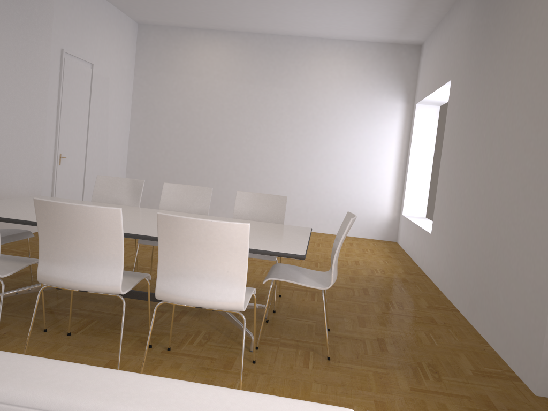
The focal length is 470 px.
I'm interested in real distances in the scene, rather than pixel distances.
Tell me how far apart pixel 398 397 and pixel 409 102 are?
6.61 meters

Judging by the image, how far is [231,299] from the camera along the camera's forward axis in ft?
7.95

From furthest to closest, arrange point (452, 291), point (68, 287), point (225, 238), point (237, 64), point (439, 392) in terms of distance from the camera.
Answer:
1. point (237, 64)
2. point (452, 291)
3. point (439, 392)
4. point (68, 287)
5. point (225, 238)

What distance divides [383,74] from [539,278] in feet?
19.9

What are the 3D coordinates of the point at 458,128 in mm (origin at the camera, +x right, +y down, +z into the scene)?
(2054, -745, 5285)

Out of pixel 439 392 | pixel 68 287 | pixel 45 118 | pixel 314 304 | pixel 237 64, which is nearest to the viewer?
pixel 68 287

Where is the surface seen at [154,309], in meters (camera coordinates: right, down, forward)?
(-0.64, 0.61, 2.53)

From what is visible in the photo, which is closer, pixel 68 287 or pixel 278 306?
pixel 68 287

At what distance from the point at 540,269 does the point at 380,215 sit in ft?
18.4

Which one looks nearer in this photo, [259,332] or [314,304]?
[259,332]

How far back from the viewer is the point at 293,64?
28.2 feet

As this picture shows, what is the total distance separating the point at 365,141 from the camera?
28.0 feet

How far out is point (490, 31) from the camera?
453cm

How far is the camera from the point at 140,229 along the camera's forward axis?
118 inches

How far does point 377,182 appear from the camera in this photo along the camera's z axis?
28.1ft

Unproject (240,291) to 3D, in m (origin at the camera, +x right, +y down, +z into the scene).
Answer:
(-0.17, 0.49, 2.43)

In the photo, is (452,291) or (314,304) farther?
(452,291)

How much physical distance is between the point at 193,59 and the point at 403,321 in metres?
6.49

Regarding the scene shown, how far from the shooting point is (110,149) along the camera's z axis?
27.3 ft

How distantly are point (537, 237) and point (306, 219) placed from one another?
19.0ft

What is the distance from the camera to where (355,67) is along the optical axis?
8468 mm

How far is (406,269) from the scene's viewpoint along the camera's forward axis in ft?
20.4

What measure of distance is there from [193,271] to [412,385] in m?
1.50
